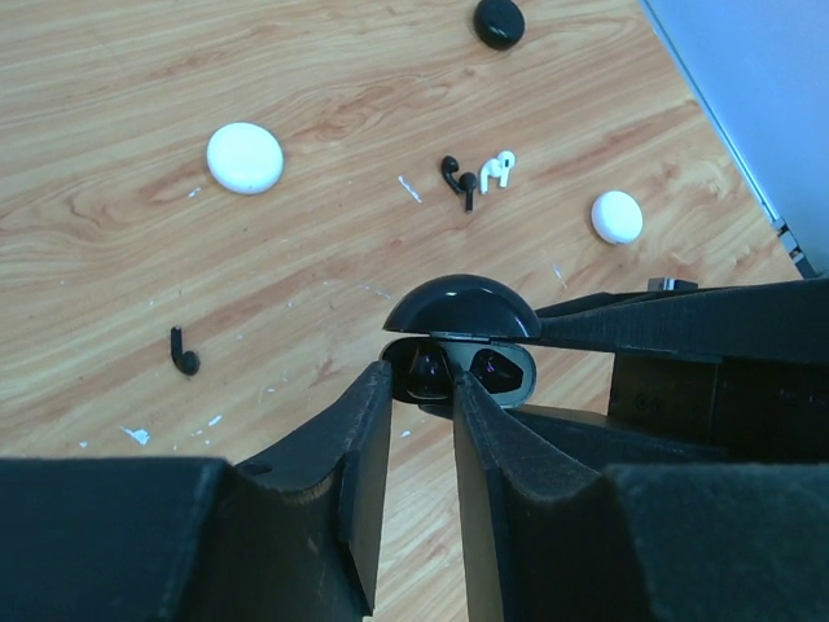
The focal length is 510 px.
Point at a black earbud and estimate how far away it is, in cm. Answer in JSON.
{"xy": [185, 362], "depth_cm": 30.6}
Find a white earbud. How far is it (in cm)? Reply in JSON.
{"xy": [490, 169], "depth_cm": 42.3}
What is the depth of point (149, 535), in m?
0.031
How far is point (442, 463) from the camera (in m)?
0.359
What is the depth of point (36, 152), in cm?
30.9
